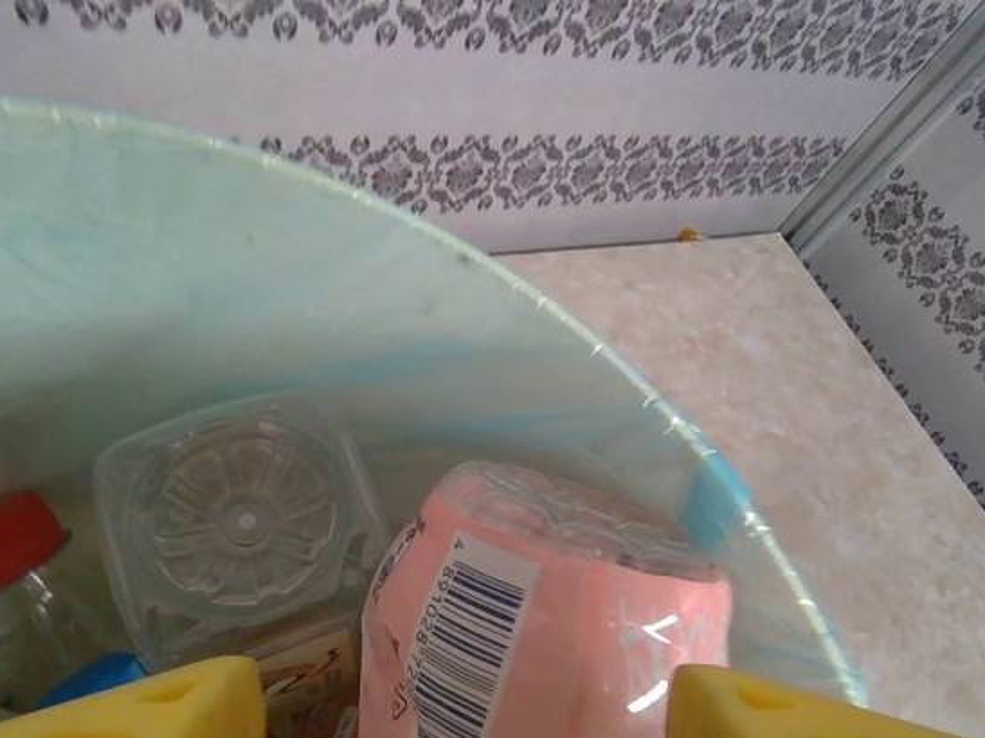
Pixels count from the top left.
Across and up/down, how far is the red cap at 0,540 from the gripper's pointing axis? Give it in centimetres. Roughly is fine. Left 14 cm and down 5 cm.
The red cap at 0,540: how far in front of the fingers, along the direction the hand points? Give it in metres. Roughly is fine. 0.11 m.
